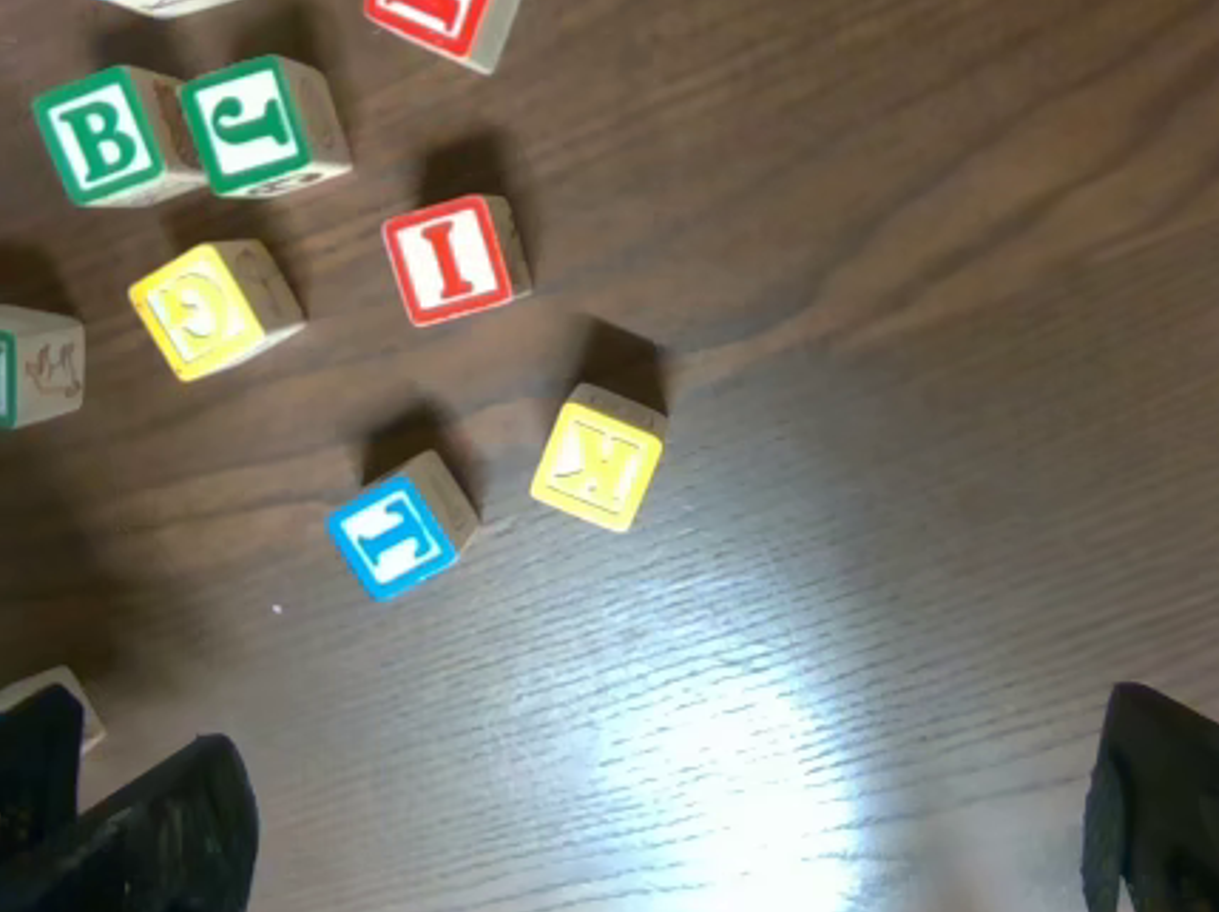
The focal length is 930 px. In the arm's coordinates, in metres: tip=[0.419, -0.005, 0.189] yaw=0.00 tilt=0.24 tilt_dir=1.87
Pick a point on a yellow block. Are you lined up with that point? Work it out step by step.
Yellow block: pixel (606, 444)
Going straight down, the gripper lands at: (693, 437)
Gap right in the image ≈ -0.024 m
Gap up in the image ≈ 0.003 m
Image right, in the arm's axes = (cos(yaw), sin(yaw)) = (cos(0.00), sin(0.00)) = (1.000, 0.000)
Image up, in the arm's axes = (-sin(yaw), cos(yaw)) = (0.000, 1.000)
Move = gap right × image right + gap up × image up = -0.024 × (1.000, 0.000) + 0.003 × (0.000, 1.000) = (-0.024, 0.003) m
Target = tip + move = (0.419, -0.005) + (-0.024, 0.003) = (0.395, -0.002) m
Length of the move = √((-0.024)² + 0.003²) = 0.024 m
Lined up (within 0.02 m)? 0.024 ≥ 0.02, so no
